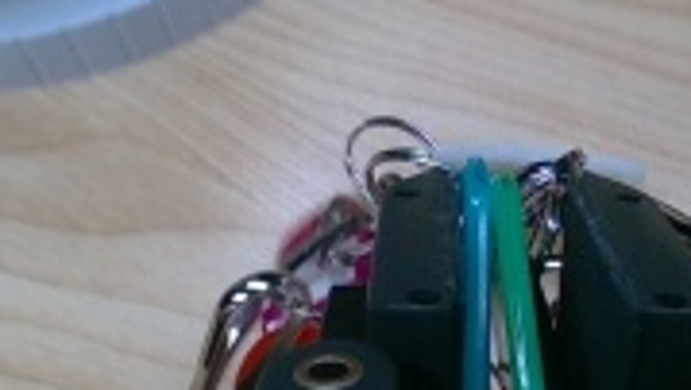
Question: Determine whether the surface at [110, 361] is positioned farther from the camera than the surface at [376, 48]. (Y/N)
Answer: N

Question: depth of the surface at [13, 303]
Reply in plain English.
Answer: About 17.1 centimetres.

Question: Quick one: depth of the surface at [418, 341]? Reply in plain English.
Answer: About 7.9 centimetres.

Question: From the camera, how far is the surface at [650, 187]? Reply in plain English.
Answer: 16.9 centimetres from the camera.

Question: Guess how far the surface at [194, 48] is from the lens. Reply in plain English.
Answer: About 20.1 centimetres from the camera.

